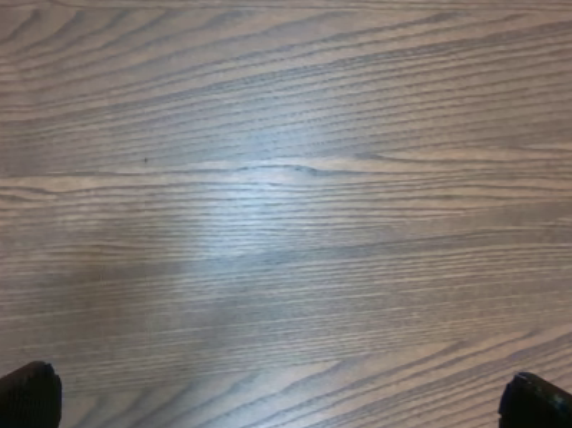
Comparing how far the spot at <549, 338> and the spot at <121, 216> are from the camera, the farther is the spot at <549, 338>.
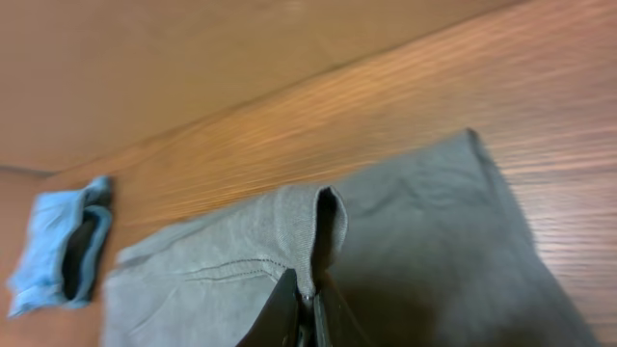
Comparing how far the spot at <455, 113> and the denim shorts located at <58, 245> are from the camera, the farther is the denim shorts located at <58, 245>.
